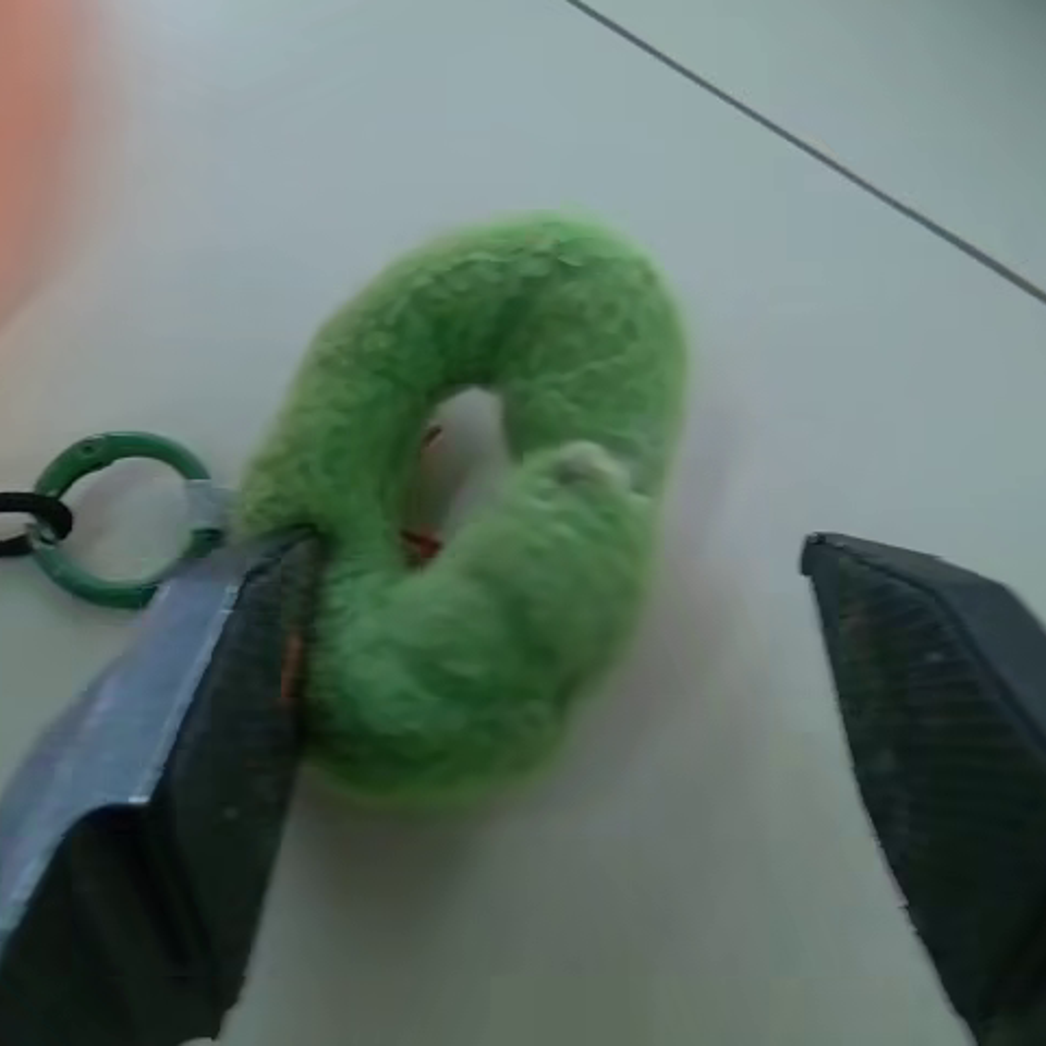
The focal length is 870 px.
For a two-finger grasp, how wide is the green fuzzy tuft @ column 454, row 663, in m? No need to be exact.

I'd estimate 0.05m.

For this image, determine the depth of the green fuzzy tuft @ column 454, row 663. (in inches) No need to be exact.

That's 3in.

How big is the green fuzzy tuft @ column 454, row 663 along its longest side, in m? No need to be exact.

About 0.07m, I think.

